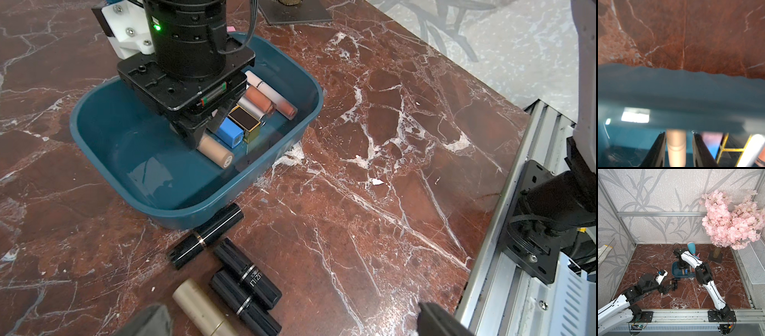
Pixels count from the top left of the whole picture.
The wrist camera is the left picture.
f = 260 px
the black lipstick at x=206, y=236 left/right from fingers ... 3 inches to the left
the square black-and-gold lipstick at x=246, y=123 distance (gripper tips) ... 10 inches
the gold lipstick at x=204, y=314 left-right relation to gripper ... left
